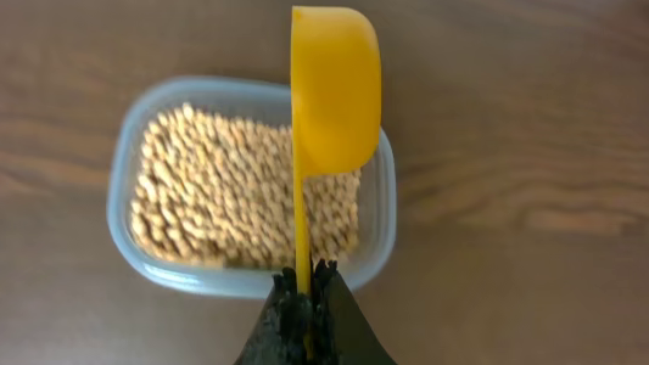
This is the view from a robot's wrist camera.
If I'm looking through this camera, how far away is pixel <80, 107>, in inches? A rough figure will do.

11 inches.

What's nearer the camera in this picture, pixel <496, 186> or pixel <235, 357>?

Pixel <235, 357>.

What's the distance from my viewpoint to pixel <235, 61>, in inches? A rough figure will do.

12 inches.

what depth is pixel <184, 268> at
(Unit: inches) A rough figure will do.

8 inches.

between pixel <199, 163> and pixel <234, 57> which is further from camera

Pixel <234, 57>.

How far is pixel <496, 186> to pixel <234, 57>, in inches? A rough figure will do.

10 inches.

